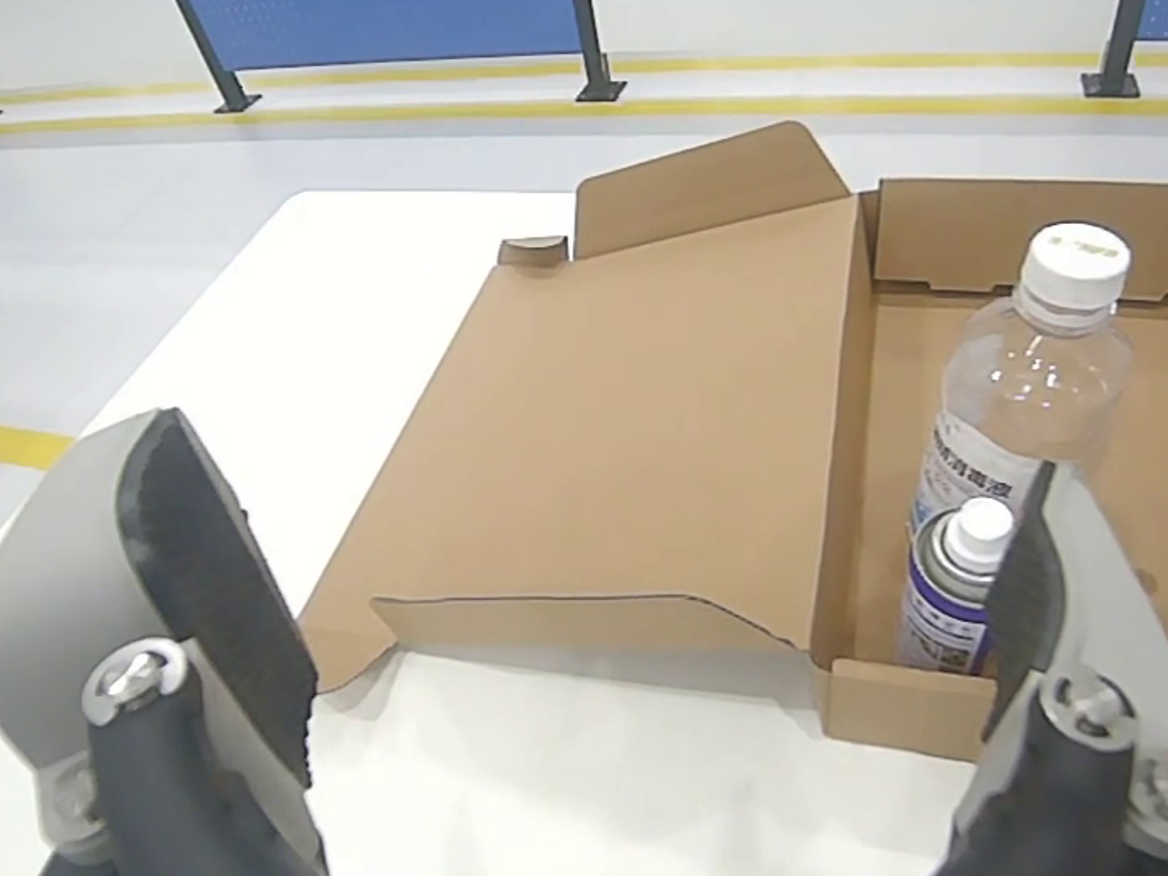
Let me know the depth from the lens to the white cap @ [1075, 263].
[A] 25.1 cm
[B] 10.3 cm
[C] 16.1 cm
[A] 25.1 cm
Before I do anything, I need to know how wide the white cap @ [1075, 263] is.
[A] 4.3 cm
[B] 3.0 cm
[B] 3.0 cm
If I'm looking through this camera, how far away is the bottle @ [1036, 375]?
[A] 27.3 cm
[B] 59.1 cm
[A] 27.3 cm
